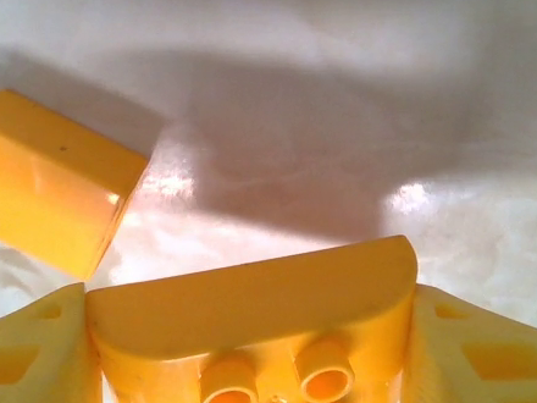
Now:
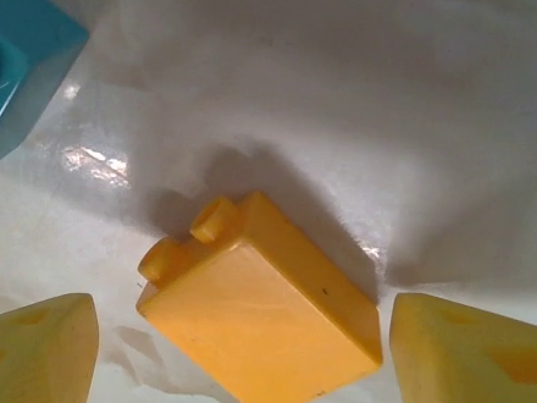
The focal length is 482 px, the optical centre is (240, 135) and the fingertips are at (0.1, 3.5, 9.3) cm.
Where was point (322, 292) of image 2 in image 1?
[60, 150]
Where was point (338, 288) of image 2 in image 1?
[78, 142]
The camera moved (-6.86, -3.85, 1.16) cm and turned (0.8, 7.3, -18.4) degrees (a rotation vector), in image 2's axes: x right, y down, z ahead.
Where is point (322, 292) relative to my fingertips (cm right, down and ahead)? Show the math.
Same point in image 1: (60, 150)
Lens distortion: small
Without the rotation = (60, 150) rotated by (-0.8, -7.3, 18.4) degrees = (-9, 87)
Shift in x = -9 - 322 = -331 px
Pixels from centre = -9 - 240 = -249 px
Depth = (focal length * move right - pixels from centre * move ahead) / shift = (482 * (-6.86) - (-249) * 1.16) / (-331) = (-3306.52 - (-288.84)) / (-331) = -3017.68 / (-331) = 9.1 cm
Right of the camera = (x - centre x) * depth / focal length = (322 - 240) * 9.1 / 482 = 1.5 cm
Down from the camera = (y - centre y) * depth / focal length = (292 - 135) * 9.1 / 482 = 3.0 cm
From the fingertips = (right, down, depth) - fingertips = (1.5, 3.0, 9.1) - (0.1, 3.5, 9.3) = (1.4, -0.5, -0.2) cm
Between the fingers? yes
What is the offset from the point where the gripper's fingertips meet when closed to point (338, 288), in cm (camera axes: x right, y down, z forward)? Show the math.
Same point in image 1: (78, 142)
Lens distortion: small
Without the rotation = (78, 142) rotated by (-0.8, -7.3, 18.4) degrees = (13, 85)
Shift in x = 13 - 338 = -325 px
Pixels from centre = 13 - 240 = -227 px
Depth = (focal length * move right - pixels from centre * move ahead) / shift = (482 * (-6.86) - (-227) * 1.16) / (-325) = (-3306.52 - (-263.32)) / (-325) = -3043.2 / (-325) = 9.4 cm
Right of the camera = (x - centre x) * depth / focal length = (338 - 240) * 9.4 / 482 = 1.9 cm
Down from the camera = (y - centre y) * depth / focal length = (288 - 135) * 9.4 / 482 = 3.0 cm
From the fingertips = (right, down, depth) - fingertips = (1.9, 3.0, 9.4) - (0.1, 3.5, 9.3) = (1.8, -0.5, 0.1) cm
Between the fingers? yes
